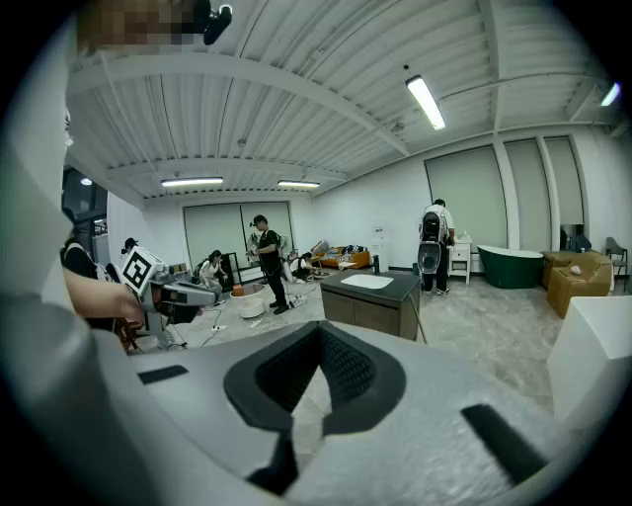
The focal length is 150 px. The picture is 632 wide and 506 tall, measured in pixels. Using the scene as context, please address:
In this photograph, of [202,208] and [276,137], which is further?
[202,208]

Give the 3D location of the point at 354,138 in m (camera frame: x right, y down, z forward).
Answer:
(0.698, -2.104, 2.424)

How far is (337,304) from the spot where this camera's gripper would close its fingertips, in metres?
1.283

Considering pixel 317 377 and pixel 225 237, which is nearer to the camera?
pixel 317 377

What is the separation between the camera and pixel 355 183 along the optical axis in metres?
4.228

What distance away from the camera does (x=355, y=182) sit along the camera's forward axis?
4.209 meters

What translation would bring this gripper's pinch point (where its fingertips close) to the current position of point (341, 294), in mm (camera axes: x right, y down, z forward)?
(213, 332, 1146)

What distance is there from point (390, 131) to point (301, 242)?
446.4cm

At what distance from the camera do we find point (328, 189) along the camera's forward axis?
5021 millimetres

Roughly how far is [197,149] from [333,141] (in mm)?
2425

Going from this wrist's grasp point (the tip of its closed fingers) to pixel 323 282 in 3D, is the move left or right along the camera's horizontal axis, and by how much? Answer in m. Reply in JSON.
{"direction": "right", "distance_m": 0.066}

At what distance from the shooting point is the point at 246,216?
4.668 metres

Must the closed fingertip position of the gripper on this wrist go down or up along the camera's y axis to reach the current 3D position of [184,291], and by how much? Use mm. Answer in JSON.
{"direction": "down", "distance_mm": 26}

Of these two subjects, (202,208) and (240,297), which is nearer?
(240,297)

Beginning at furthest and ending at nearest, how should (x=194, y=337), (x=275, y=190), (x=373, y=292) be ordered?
1. (x=275, y=190)
2. (x=194, y=337)
3. (x=373, y=292)

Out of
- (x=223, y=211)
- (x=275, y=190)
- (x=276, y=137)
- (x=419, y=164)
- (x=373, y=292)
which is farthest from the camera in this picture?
(x=275, y=190)

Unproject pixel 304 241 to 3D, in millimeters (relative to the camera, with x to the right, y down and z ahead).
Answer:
(-490, -306, 5769)

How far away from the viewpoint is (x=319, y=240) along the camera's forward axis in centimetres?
602.0

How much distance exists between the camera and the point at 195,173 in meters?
2.576

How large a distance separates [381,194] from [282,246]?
2949 mm

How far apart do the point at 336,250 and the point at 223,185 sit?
13.048 ft

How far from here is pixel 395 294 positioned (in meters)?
0.904

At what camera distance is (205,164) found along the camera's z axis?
215.8 cm

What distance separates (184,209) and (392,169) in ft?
19.614

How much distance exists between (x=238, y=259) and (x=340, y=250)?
332.8cm

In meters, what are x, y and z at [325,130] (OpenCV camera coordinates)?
(0.136, -1.986, 2.120)

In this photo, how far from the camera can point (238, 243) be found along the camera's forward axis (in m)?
4.539
